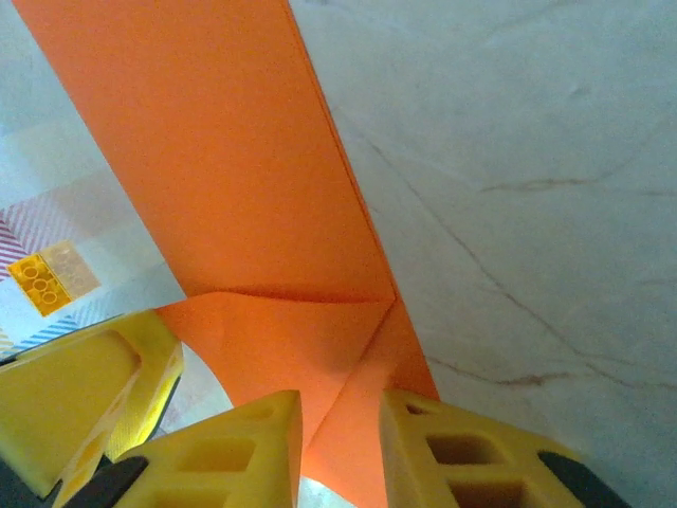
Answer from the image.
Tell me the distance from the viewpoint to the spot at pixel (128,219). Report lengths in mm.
Its depth is about 157 millimetres.
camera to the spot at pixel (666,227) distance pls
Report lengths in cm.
About 4 centimetres from the camera.
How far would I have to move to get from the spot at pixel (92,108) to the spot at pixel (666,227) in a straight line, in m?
I get 0.14 metres.
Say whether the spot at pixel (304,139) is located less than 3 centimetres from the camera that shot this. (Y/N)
N
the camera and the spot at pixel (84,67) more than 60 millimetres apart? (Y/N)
Y
